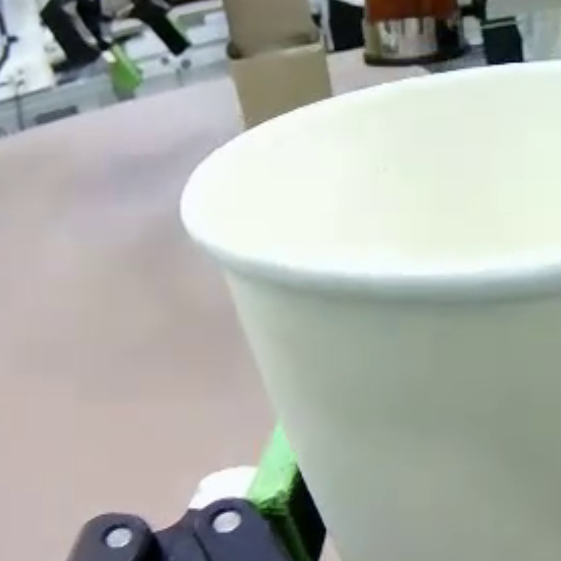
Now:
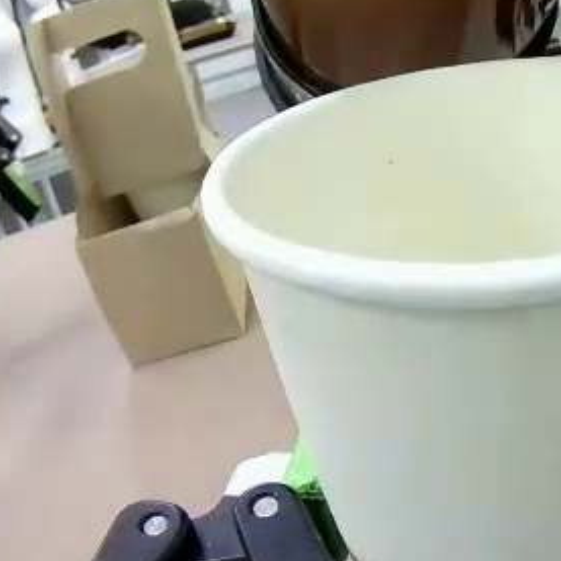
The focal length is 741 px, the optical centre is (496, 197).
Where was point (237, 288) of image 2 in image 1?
hidden
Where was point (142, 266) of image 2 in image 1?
[279, 80]
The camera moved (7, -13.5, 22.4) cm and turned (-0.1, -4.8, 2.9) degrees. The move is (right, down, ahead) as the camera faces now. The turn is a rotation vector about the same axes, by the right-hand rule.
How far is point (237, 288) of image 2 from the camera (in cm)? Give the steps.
Match in image 1: hidden, so can't triangulate
Estimated depth ~ 46.0 cm
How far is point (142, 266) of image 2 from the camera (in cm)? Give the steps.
Match in image 1: (279, 80)
Lens distortion: too large to triangulate
Estimated depth ~ 40.7 cm
